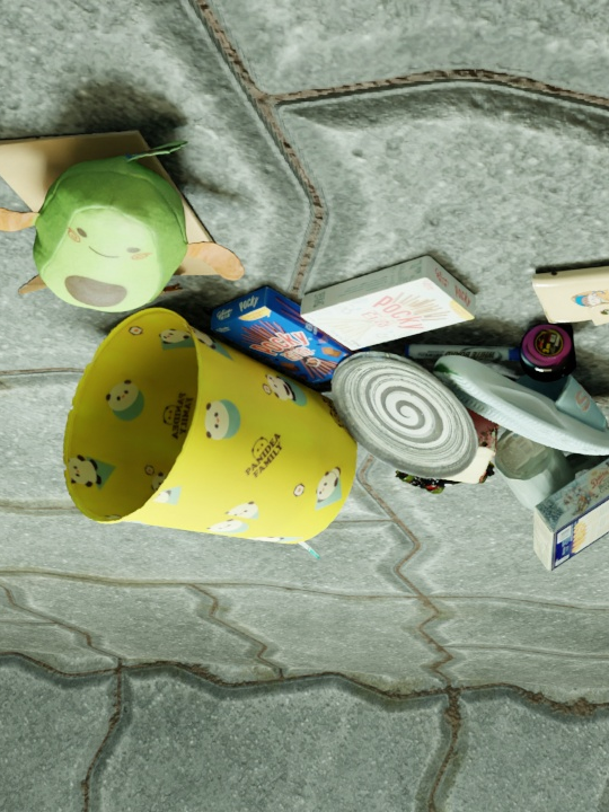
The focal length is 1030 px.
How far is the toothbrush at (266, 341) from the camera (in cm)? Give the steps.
Edge pixels: (214, 308), (330, 380)
Real size parallel to the image plane ≈ 15.1 cm
Apparent size = √((330 − 214)² + (380 − 308)²) = 137 px
Depth = focal length × real size ÷ apparent size = 1030 × 15.1 ÷ 137 = 113.5 cm
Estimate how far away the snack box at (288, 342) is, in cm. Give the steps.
Edge pixels: (213, 309), (330, 381)
Real size parallel to the image plane ≈ 14.6 cm
Apparent size = √((330 − 213)² + (381 − 309)²) = 137 px
Depth = focal length × real size ÷ apparent size = 1030 × 14.6 ÷ 137 = 109.8 cm
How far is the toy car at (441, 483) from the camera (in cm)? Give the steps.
Edge pixels: (396, 477), (494, 470)
Real size parallel to the image plane ≈ 13.2 cm
Apparent size = √((494 − 396)² + (477 − 470)²) = 98 px
Depth = focal length × real size ÷ apparent size = 1030 × 13.2 ÷ 98 = 138.7 cm
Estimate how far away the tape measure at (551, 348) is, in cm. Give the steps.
Edge pixels: (545, 322), (545, 381)
Real size parallel to the image plane ≈ 6.0 cm
Apparent size = 381 − 322 = 59 px
Depth = focal length × real size ÷ apparent size = 1030 × 6.0 ÷ 59 = 104.7 cm
